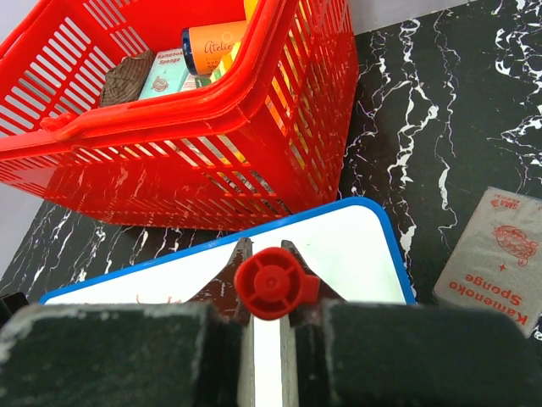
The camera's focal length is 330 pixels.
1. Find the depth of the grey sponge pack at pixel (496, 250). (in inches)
10.5 in.
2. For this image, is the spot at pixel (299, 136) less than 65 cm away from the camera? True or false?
True.
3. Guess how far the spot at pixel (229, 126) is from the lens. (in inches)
6.8 in.
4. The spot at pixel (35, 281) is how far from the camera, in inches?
22.5 in.
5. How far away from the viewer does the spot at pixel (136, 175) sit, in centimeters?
29.6 cm.
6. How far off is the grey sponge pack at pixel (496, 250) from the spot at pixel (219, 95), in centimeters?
24.9 cm.
